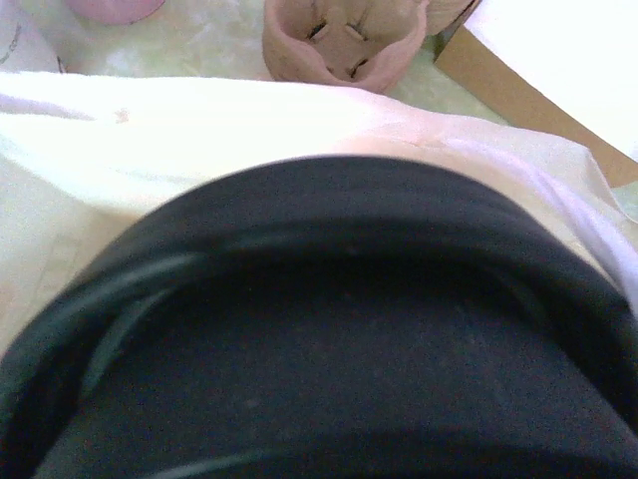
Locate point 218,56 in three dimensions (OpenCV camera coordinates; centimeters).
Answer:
(-9.4, -16.7, 35.1)

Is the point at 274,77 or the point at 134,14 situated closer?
the point at 274,77

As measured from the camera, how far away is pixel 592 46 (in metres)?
0.36

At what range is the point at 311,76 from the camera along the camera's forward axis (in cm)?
26.7

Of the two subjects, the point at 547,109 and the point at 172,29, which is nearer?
the point at 547,109

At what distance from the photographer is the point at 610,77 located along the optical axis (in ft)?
1.19

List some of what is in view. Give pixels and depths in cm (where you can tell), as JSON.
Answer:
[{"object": "cardboard box", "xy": [477, 72], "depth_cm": 34.6}, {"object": "brown pulp carrier", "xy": [344, 40], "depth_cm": 31.3}, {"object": "pink cup", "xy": [115, 8]}]

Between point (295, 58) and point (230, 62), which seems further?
point (230, 62)

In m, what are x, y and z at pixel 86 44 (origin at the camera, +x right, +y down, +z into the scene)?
(-0.208, -0.173, 0.339)

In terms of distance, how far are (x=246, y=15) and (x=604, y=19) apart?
342 millimetres

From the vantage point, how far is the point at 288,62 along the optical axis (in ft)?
0.89

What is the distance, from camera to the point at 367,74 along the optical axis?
0.901 feet

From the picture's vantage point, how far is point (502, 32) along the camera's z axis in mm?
355

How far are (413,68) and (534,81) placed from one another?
111 millimetres

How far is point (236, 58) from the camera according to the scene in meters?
0.35

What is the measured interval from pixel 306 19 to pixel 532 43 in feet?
0.71

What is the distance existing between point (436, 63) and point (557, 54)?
11.1cm

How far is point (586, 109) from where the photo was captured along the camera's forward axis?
35.3 cm
